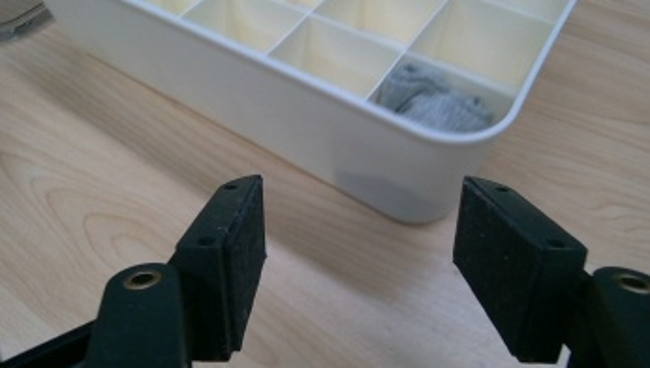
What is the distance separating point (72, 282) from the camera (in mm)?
193

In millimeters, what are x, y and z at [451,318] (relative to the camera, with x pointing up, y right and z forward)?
(-60, 57, 180)

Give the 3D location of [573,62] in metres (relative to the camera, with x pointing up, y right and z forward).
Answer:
(0.080, 0.165, 0.269)

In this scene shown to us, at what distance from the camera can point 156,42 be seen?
0.653 feet

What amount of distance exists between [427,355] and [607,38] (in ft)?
0.843

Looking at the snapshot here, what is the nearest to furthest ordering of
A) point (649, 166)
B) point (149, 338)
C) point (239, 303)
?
point (149, 338) < point (239, 303) < point (649, 166)

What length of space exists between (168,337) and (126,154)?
0.203 metres

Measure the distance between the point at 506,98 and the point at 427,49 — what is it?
0.227 feet

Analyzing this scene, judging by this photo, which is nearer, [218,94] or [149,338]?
[149,338]

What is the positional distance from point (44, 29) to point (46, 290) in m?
0.205

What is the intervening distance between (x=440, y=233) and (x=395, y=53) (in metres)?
0.094

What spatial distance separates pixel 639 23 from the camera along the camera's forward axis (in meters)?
0.289

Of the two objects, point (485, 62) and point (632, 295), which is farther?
point (485, 62)

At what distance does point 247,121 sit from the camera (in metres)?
0.210

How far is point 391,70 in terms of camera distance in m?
0.199

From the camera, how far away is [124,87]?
0.860ft

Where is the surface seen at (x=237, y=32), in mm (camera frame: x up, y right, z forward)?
(96, -56, 263)

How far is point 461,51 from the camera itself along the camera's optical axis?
25.6 centimetres

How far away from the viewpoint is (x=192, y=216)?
0.210 m

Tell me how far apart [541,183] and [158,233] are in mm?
202

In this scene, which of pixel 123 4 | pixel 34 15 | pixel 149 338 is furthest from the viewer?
pixel 34 15

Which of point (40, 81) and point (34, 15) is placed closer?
point (40, 81)

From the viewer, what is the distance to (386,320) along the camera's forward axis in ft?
0.590
